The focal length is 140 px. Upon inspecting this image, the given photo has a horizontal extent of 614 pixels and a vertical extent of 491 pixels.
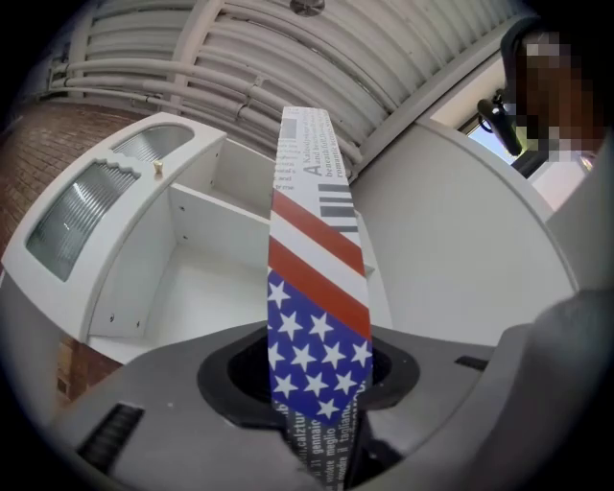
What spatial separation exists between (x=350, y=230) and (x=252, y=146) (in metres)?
1.373

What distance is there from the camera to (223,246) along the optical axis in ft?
1.360

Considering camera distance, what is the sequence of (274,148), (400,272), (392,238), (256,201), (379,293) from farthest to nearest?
1. (274,148)
2. (392,238)
3. (400,272)
4. (256,201)
5. (379,293)

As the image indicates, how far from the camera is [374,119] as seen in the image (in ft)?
3.665

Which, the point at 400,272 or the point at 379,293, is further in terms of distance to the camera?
the point at 400,272

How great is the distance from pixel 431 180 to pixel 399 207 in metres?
0.291

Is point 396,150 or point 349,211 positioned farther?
point 396,150

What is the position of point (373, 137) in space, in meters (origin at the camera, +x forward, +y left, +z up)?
(1.194, -0.666, 1.093)

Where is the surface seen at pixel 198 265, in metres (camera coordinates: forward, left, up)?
(0.408, 0.361, -0.066)

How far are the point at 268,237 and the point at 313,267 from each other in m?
0.337

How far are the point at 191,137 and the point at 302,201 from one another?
541 millimetres

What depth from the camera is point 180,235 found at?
36.6cm

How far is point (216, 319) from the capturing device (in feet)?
1.203

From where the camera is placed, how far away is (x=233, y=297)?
428mm

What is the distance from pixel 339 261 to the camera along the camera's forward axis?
0.220ft

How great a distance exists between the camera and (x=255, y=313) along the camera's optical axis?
442 mm

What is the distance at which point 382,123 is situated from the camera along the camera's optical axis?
3.668 feet

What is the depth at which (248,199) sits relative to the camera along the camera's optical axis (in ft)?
2.141

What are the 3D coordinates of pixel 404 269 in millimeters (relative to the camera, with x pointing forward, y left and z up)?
(763, -573, -147)

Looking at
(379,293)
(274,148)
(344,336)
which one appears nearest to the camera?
(344,336)

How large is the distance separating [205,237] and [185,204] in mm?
121

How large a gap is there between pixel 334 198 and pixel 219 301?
1.572ft

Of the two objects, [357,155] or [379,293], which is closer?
[379,293]
